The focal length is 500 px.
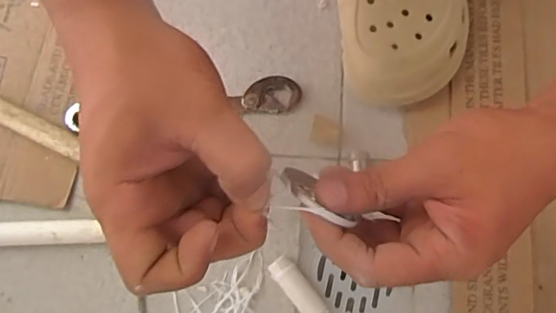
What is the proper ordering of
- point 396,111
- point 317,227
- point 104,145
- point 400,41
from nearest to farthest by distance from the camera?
point 104,145
point 317,227
point 400,41
point 396,111

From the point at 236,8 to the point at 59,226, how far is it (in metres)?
0.257

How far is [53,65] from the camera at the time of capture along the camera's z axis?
1.572 feet

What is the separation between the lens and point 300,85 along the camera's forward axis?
1.531 ft

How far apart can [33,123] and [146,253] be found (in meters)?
0.282

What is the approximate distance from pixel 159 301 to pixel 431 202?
0.893ft

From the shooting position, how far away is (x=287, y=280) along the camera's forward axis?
0.410 meters

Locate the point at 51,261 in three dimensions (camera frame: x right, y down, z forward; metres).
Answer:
(-0.193, 0.090, 0.437)

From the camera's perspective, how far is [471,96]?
449mm

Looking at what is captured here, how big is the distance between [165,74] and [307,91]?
258mm

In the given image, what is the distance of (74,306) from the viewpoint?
426 millimetres

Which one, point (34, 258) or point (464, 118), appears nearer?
point (464, 118)

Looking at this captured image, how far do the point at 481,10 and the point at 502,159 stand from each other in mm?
301

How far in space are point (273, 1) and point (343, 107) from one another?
0.128 metres

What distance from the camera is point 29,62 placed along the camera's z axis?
0.481m

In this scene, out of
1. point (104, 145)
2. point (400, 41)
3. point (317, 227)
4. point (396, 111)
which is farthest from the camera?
point (396, 111)

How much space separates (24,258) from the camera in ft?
1.442

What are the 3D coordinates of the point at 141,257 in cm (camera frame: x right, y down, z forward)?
(-6.0, 4.4, 22.1)

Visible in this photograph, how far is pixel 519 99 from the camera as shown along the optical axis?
44.0 centimetres

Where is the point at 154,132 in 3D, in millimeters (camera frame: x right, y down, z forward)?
(-53, -10, 219)

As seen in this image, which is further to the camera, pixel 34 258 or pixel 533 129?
pixel 34 258

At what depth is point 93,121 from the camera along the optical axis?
0.708ft

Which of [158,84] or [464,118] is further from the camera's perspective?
[464,118]
